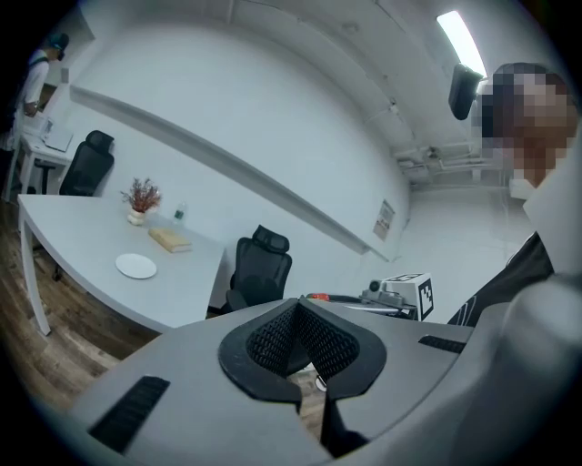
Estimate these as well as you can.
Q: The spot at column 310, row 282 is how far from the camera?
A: 162.1 cm
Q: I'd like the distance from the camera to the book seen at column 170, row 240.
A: 57.5 cm
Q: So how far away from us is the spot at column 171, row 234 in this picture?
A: 64.4 cm
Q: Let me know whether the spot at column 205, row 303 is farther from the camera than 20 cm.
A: Yes
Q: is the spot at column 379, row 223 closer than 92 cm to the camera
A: No
